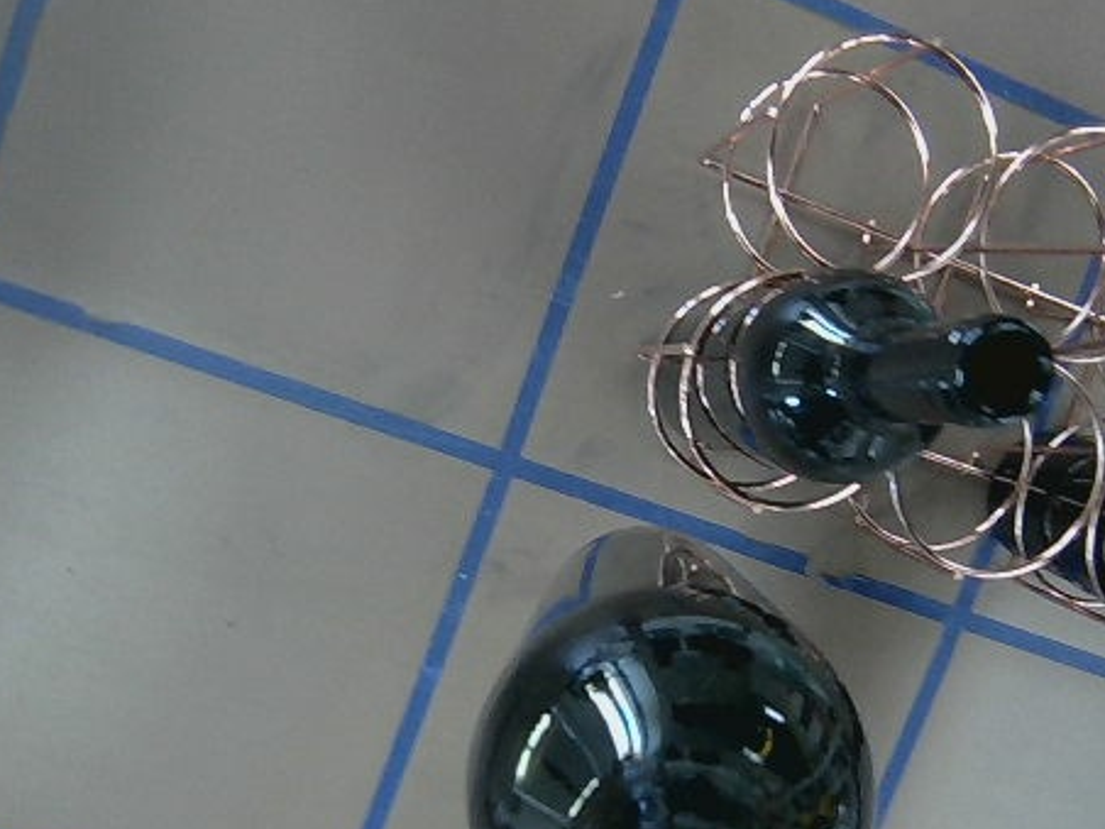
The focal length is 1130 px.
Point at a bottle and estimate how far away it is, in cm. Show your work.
Location: (851, 375)
Endpoints: (849, 272), (920, 449)
Size in pixels = √((920 − 849)² + (449 − 272)²) = 191 px
Physical size ≈ 6.1 cm
Depth = focal length × physical size ÷ size in pixels = 1130 × 6.1 ÷ 191 = 36.1 cm
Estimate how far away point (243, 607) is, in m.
0.510
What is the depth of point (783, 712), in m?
0.192
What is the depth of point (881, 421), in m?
0.346
